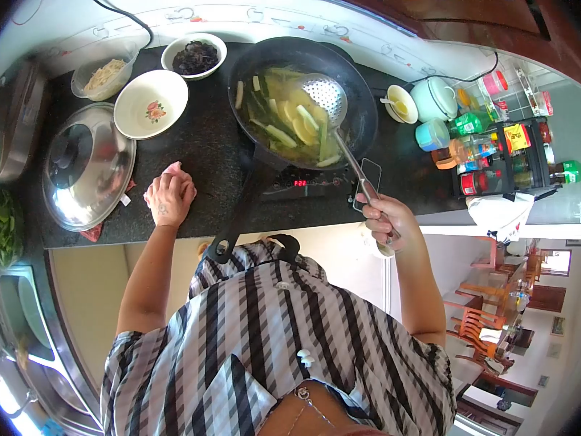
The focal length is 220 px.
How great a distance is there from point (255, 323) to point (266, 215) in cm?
36.2

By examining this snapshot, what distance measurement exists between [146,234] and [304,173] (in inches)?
15.60

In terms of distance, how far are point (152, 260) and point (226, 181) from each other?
251 millimetres

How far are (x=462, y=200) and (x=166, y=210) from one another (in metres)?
1.136

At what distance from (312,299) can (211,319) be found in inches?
4.50

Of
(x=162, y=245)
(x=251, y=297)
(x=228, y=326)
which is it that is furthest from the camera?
(x=162, y=245)

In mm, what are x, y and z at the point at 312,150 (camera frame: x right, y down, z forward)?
(47, -146, 469)

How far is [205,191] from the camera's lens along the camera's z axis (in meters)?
0.491

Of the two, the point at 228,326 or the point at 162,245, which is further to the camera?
the point at 162,245

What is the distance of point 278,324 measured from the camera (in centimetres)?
20.3

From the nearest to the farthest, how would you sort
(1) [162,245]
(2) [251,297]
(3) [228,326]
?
(3) [228,326] < (2) [251,297] < (1) [162,245]

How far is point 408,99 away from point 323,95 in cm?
43.9

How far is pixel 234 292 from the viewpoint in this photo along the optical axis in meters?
0.223

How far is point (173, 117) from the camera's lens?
17.70 inches

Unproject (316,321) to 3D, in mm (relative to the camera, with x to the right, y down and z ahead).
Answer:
(28, 110, 219)

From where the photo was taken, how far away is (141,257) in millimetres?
348

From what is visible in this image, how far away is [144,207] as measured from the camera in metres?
0.439

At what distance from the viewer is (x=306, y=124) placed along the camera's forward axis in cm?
45.9

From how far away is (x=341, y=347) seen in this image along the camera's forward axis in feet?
0.631

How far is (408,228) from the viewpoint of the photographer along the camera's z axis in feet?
1.098

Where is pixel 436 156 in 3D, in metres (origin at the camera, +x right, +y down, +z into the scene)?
(0.595, -0.251, 0.741)

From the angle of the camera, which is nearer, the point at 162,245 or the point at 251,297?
the point at 251,297
